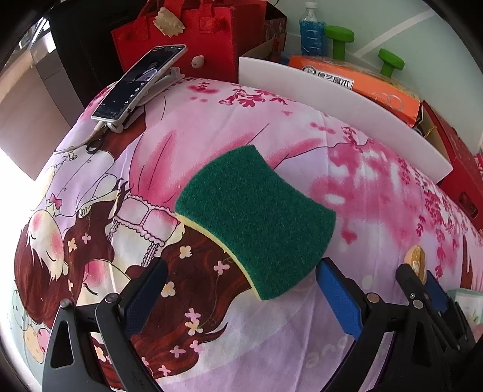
**How wide is the sponge seen at (272, 230) where the fingers would close on it?
[a] 0.406 metres [b] 0.061 metres [c] 0.114 metres [d] 0.216 metres**
[b] 0.061 metres

